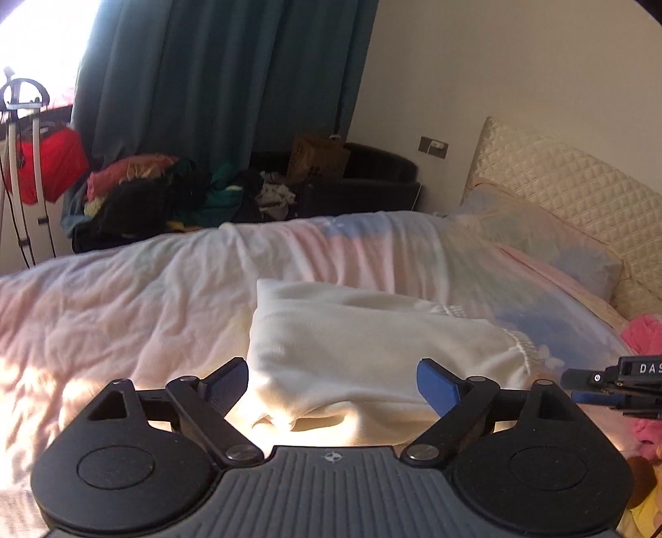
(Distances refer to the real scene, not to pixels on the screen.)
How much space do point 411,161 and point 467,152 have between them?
36.2cm

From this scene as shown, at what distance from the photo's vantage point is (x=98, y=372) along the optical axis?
10.75 inches

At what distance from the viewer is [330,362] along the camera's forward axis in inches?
11.56

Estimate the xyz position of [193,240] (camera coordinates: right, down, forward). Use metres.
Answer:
(-0.272, -0.092, 0.550)

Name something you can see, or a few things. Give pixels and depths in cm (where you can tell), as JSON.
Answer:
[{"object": "cream white garment", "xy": [363, 344], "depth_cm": 32.3}, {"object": "dark armchair", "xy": [372, 178]}, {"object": "red bag", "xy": [49, 166]}, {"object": "pastel bed cover", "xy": [124, 315], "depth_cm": 35.8}, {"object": "pillow", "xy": [537, 240], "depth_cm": 84.0}]

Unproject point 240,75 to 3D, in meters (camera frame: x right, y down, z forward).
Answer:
(-0.472, -1.073, 1.231)

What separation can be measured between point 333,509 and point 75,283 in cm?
52.7

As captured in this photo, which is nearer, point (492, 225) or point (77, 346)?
point (77, 346)

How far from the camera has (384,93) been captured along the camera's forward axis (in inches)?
61.10

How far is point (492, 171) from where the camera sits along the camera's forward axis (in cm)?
111.3

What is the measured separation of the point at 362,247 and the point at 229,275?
0.291m

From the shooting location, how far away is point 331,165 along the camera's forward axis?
5.084 feet

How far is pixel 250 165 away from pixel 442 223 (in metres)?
1.106

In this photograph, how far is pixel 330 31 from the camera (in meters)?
1.339

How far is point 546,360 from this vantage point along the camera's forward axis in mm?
449

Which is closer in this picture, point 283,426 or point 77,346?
point 283,426

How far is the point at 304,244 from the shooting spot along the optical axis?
61.0 centimetres
